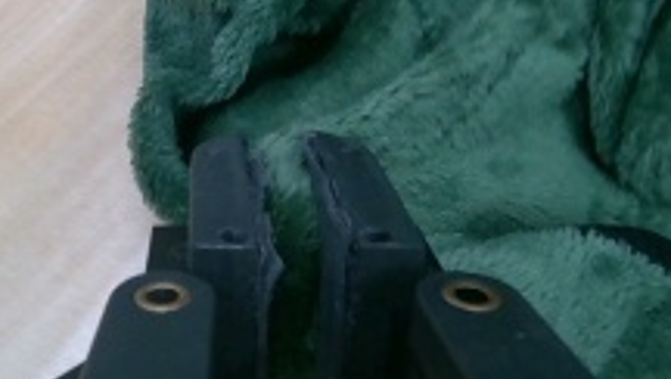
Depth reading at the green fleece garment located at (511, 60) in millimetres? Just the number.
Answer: 123
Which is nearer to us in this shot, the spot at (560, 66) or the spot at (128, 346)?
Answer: spot at (128, 346)
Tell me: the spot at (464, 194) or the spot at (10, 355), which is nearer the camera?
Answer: spot at (464, 194)
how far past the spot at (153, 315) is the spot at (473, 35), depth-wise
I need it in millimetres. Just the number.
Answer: 57
